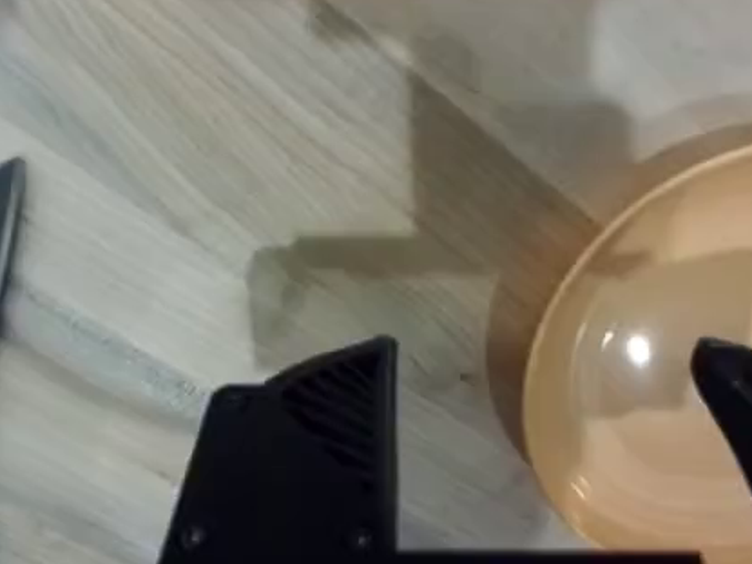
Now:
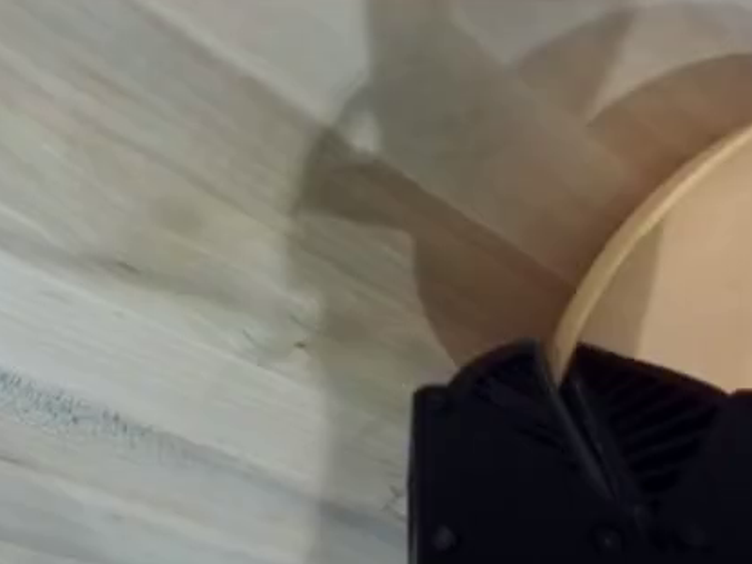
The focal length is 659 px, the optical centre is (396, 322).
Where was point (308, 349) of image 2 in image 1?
[471, 381]
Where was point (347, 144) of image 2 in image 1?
[540, 177]
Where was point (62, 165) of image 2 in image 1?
[284, 179]
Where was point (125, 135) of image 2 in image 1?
[345, 154]
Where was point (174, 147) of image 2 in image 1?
[385, 169]
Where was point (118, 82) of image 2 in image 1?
[349, 106]
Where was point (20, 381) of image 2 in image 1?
[194, 390]
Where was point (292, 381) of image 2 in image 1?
[449, 415]
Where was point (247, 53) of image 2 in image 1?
[465, 87]
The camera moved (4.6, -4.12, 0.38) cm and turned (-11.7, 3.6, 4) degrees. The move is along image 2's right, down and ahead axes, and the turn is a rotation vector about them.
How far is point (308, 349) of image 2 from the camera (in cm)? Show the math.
Match in image 1: (471, 381)
Lens distortion: small
Without the rotation = (471, 381) rotated by (11.7, -3.6, -4) degrees = (429, 242)
Disparity in x = 429 - 308 = 121 px
Pixels from centre = 429 - 396 = 33 px
Depth = (focal length * move right - pixels from centre * move ahead) / disparity = (659 * 4.6 - 33 * 0.38) / 121 = (3031.4 - 12.54) / 121 = 3018.86 / 121 = 24.9 cm
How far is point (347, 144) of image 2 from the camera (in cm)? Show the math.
Match in image 1: (540, 177)
Lens distortion: small
Without the rotation = (540, 177) rotated by (11.7, -3.6, -4) degrees = (490, 21)
Disparity in x = 490 - 347 = 143 px
Pixels from centre = 490 - 396 = 94 px
Depth = (focal length * move right - pixels from centre * move ahead) / disparity = (659 * 4.6 - 94 * 0.38) / 143 = (3031.4 - 35.72) / 143 = 2995.68 / 143 = 20.9 cm
